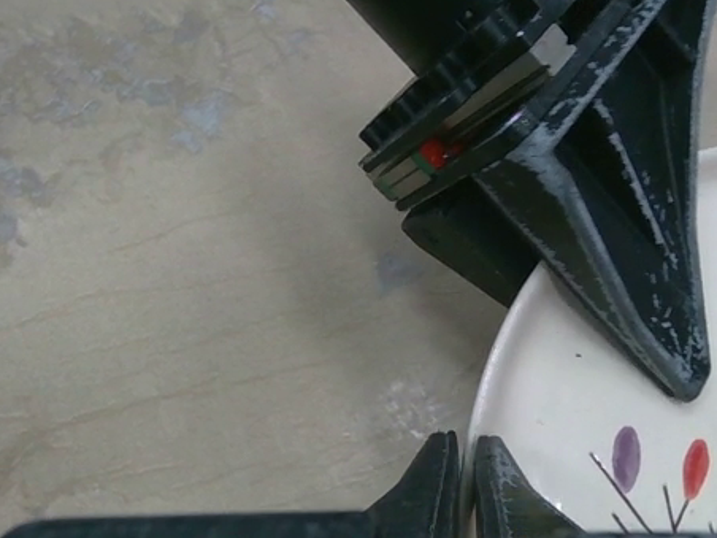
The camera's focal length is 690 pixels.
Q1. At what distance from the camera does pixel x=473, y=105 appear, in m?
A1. Somewhere near 0.141 m.

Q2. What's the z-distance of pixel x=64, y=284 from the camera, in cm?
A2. I'd estimate 28.0 cm.

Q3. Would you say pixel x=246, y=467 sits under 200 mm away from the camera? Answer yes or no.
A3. No

